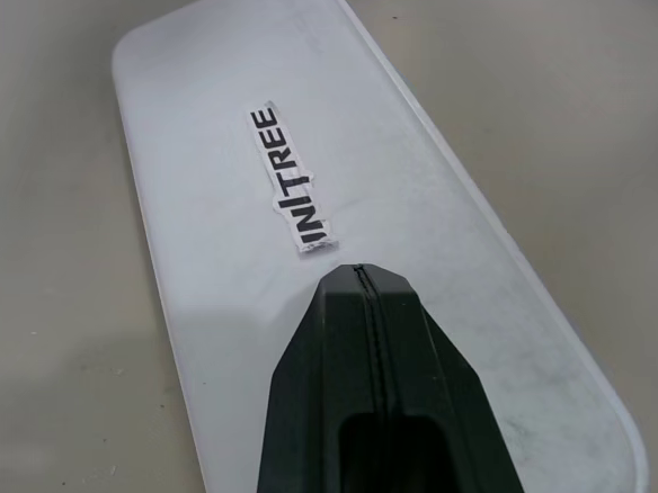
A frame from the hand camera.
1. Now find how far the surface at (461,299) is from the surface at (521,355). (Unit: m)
0.016
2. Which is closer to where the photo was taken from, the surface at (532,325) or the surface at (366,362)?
surface at (366,362)
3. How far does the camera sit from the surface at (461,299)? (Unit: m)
0.096
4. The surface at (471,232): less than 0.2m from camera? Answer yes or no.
yes
